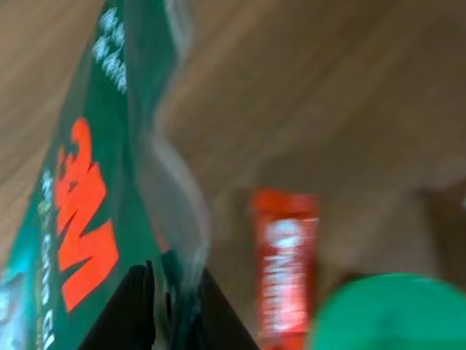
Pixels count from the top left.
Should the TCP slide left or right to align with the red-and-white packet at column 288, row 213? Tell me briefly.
In this image, the red-and-white packet at column 288, row 213 sits on the gripper's right.
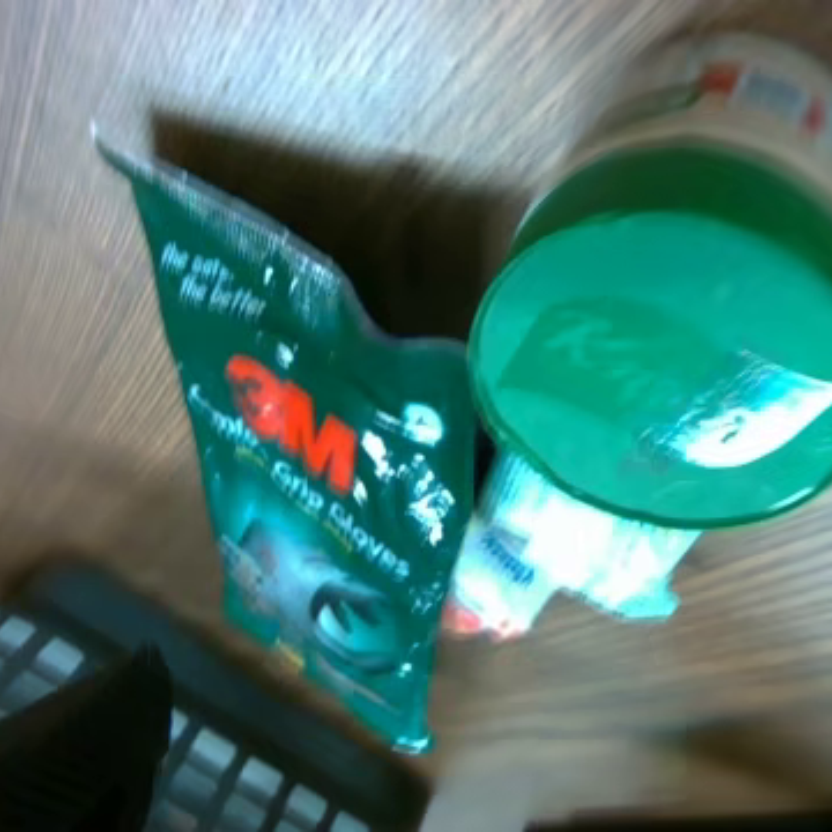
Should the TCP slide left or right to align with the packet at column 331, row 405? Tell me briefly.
In this image, the packet at column 331, row 405 sits on the gripper's left.
